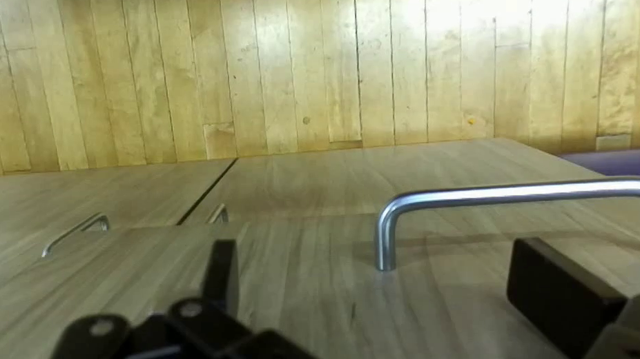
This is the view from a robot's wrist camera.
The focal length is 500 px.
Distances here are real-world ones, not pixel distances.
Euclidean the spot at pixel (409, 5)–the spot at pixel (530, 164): 37.3 cm
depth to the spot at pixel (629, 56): 89.5 cm
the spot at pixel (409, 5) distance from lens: 88.0 cm
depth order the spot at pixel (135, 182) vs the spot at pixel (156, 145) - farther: the spot at pixel (156, 145)
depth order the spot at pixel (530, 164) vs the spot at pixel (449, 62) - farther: the spot at pixel (449, 62)
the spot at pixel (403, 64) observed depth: 89.8 cm
